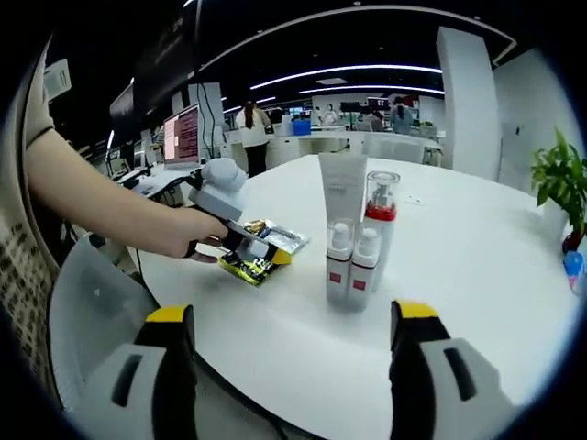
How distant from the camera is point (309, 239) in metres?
0.395

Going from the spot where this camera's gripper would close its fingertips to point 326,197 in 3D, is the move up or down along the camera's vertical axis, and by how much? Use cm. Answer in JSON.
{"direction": "up", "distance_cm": 8.4}

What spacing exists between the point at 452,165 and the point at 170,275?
281.6cm

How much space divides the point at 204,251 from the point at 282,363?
0.298m

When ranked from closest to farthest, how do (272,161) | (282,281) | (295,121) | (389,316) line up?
(389,316) < (282,281) < (295,121) < (272,161)

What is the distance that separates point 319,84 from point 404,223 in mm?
5934

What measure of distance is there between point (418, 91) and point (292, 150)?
4431 mm

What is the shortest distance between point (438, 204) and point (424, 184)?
0.620ft

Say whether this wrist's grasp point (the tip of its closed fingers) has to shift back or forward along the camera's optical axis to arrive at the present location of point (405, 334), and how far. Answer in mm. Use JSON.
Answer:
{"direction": "back", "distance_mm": 61}

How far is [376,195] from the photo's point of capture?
0.204 meters

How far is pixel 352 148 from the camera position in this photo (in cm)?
227.6

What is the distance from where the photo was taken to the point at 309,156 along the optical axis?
3.977ft

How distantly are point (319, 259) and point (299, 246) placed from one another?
0.191 feet

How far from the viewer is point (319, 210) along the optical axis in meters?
0.507

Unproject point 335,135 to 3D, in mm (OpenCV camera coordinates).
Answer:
(623, -1213, 2535)

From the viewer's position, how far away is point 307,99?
16.478ft

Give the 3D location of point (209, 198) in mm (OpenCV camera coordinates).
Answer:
(-103, -26, 224)

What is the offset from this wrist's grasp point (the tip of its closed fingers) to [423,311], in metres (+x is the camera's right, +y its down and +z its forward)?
(0.060, -0.006, -0.050)

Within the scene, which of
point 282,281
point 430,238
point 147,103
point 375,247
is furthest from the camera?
point 147,103

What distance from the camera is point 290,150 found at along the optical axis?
272.2 cm

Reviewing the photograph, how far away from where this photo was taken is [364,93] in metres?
4.381

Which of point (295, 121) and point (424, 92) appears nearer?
point (295, 121)

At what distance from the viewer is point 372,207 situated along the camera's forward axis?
21.1 centimetres

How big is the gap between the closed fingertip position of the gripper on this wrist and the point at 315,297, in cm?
14.8

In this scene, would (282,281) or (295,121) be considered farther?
(295,121)

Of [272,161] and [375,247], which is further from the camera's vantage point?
[272,161]

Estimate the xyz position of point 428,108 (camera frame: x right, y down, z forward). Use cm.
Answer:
(367.9, -298.5, 354.4)
